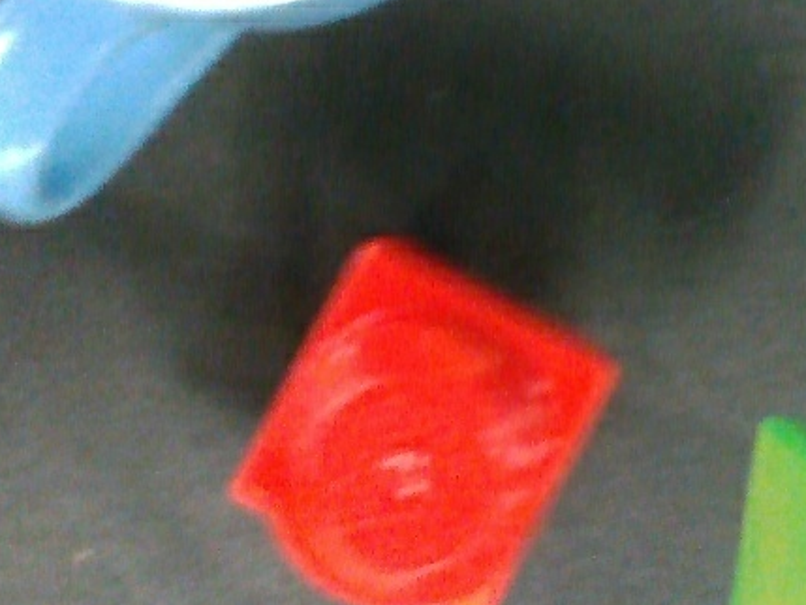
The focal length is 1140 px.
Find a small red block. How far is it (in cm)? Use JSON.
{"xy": [429, 423], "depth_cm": 10.5}
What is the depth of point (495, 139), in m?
0.16
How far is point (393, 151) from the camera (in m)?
0.16
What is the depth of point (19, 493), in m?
0.16
